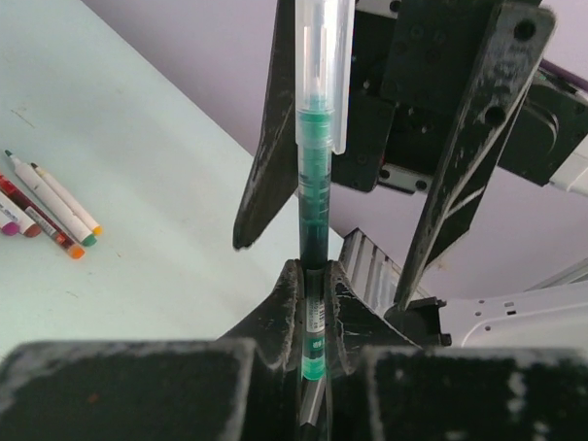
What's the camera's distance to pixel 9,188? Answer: Roughly 36.5 cm from the viewpoint.
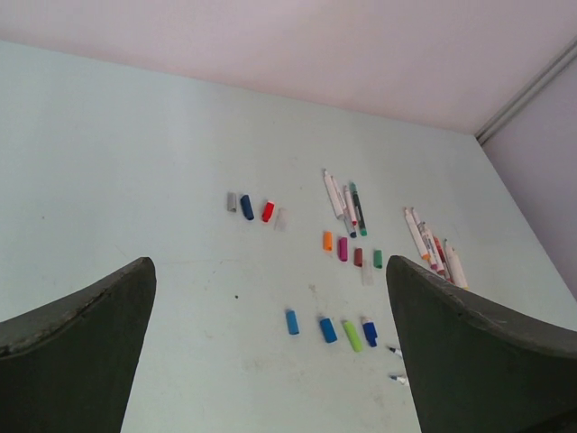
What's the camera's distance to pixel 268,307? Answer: Roughly 52.3 cm from the viewpoint.
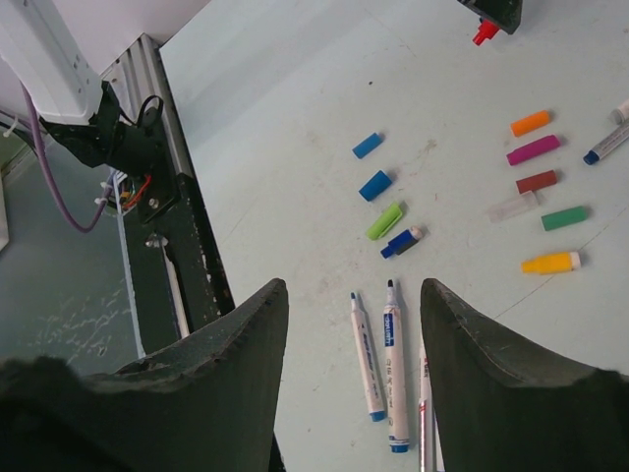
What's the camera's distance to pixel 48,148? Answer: Roughly 84.8 cm from the viewpoint.
